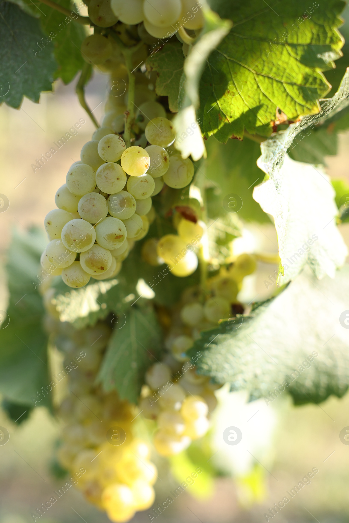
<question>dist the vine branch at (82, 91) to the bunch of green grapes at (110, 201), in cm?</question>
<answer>Approx. 9.7 cm</answer>
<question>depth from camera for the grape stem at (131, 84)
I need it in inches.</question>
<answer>Approx. 10.5 in</answer>
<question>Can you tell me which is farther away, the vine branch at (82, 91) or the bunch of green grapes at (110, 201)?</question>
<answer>The vine branch</answer>
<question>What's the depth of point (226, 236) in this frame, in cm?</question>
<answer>Approx. 36.1 cm</answer>
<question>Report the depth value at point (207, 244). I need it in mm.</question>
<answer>Approx. 360 mm</answer>
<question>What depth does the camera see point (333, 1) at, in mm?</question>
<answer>Approx. 240 mm</answer>
